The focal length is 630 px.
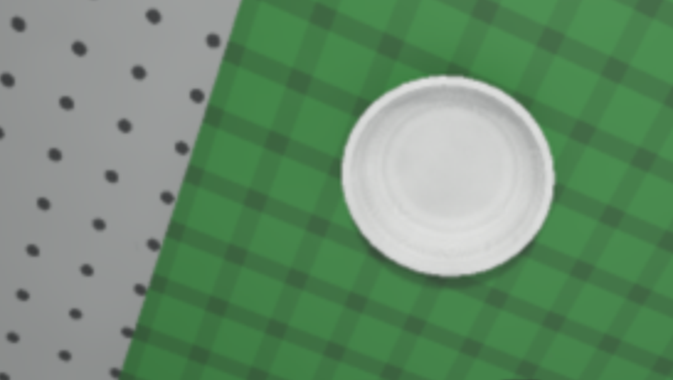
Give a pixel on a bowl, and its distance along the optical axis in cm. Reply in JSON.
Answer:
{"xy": [447, 176], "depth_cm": 27.6}

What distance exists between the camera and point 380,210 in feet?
0.925

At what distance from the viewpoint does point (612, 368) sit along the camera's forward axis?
29.5cm

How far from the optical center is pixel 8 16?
1.002ft

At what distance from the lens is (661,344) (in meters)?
0.284

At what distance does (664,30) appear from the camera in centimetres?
23.4

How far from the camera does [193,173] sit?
310mm
